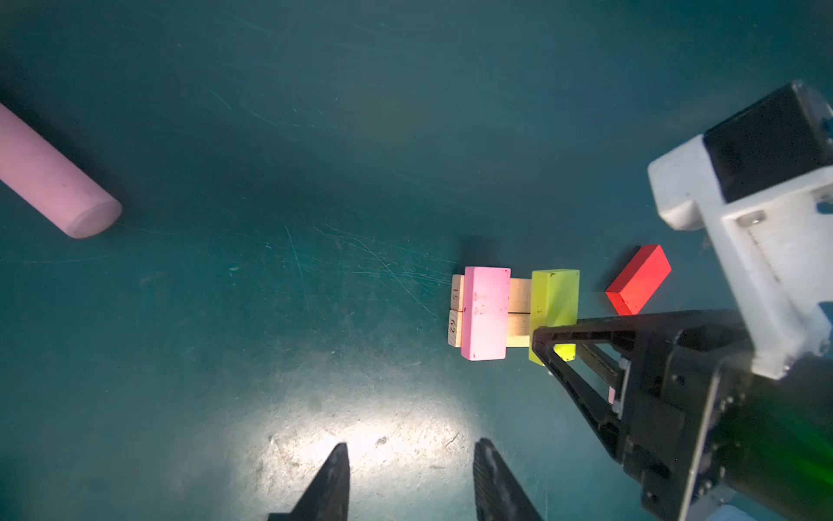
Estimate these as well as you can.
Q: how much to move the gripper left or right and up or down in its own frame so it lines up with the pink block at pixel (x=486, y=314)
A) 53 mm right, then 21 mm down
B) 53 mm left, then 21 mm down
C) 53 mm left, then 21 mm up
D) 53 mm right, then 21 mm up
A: A
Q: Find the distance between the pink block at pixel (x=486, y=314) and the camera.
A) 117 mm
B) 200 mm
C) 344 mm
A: B
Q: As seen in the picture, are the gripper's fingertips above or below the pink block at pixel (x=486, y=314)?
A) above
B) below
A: B
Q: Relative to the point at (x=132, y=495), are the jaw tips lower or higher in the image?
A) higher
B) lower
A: A
